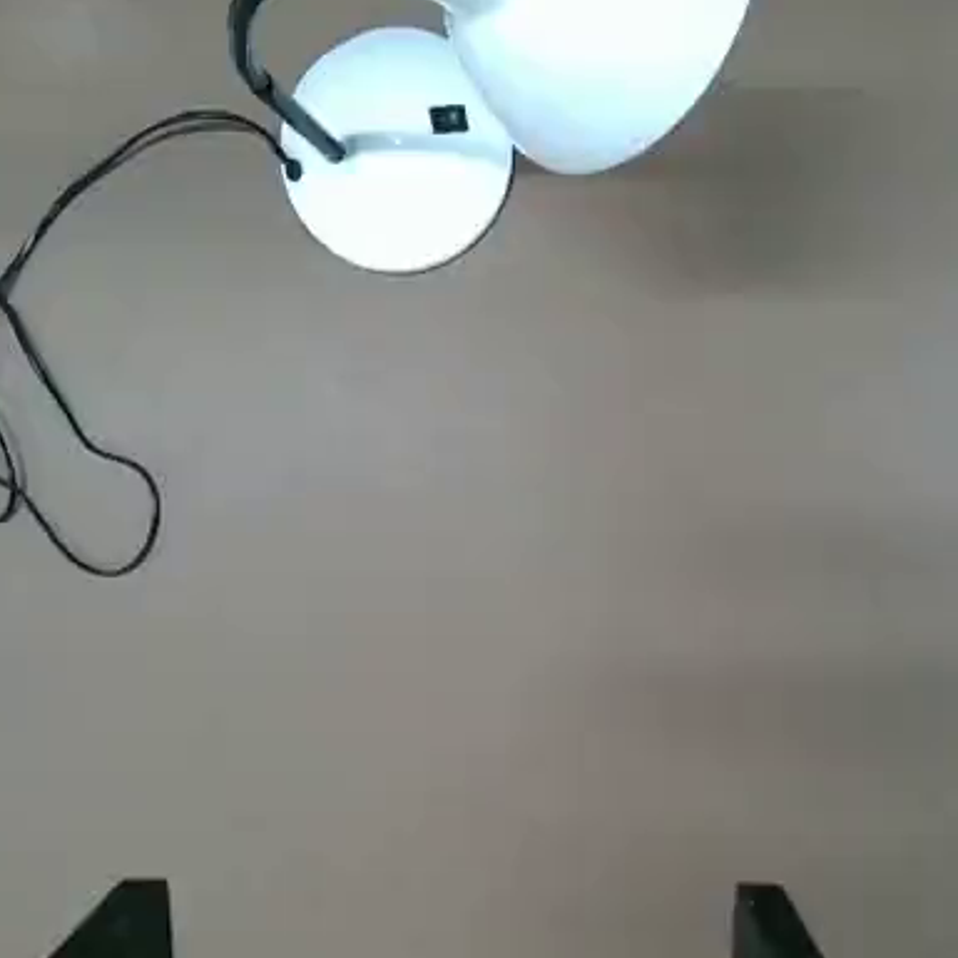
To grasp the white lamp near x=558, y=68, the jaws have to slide right.
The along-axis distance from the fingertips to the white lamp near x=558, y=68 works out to 17.0 cm.
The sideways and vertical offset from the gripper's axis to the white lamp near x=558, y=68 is 2.1 cm to the right and 19.3 cm up.
